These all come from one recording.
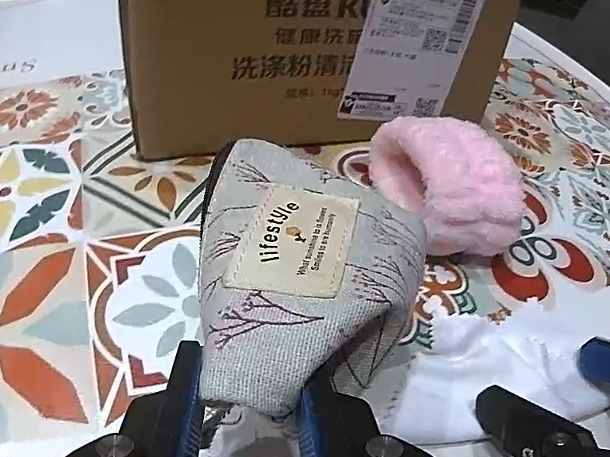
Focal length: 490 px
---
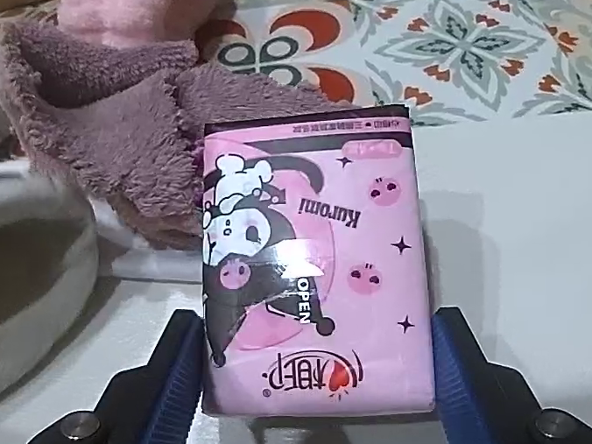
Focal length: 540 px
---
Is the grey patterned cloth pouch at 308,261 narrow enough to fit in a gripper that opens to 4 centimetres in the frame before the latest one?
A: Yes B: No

B

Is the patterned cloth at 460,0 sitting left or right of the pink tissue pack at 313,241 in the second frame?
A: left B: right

B

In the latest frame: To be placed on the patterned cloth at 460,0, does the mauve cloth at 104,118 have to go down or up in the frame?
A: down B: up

B

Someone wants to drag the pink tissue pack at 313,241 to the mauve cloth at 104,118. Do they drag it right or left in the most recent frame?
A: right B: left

B

